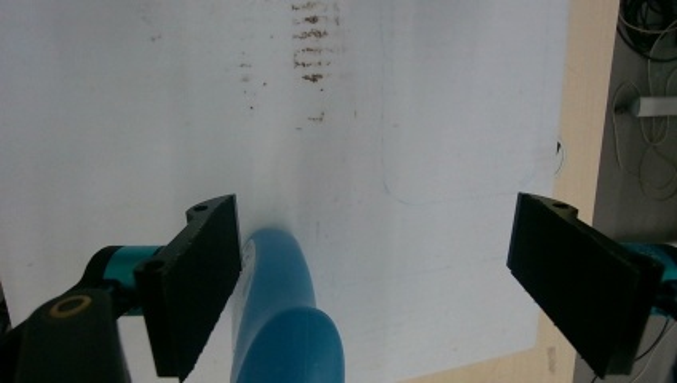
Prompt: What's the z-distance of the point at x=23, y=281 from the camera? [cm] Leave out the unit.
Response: 25.9

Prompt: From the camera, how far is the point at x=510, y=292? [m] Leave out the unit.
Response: 0.396

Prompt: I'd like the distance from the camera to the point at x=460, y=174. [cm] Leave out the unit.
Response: 34.7

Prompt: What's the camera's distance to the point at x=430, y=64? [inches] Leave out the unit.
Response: 12.4

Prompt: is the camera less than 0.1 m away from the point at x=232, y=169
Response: no

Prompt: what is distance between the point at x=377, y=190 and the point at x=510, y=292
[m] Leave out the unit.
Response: 0.211

